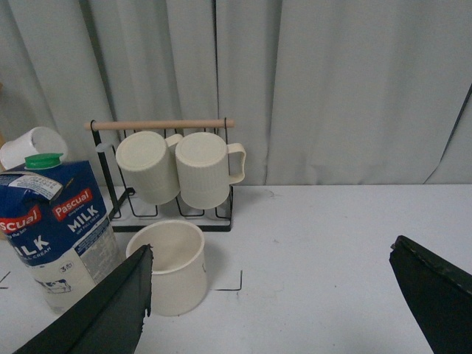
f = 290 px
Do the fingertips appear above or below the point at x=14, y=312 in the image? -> above
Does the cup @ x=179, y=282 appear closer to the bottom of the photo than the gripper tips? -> yes
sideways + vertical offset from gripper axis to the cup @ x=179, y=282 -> left 0.073 m, then down 0.199 m
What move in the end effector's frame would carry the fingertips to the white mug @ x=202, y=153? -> left 0.057 m, then down 0.106 m, then forward 0.305 m
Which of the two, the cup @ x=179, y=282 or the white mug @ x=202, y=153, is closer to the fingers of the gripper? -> cup
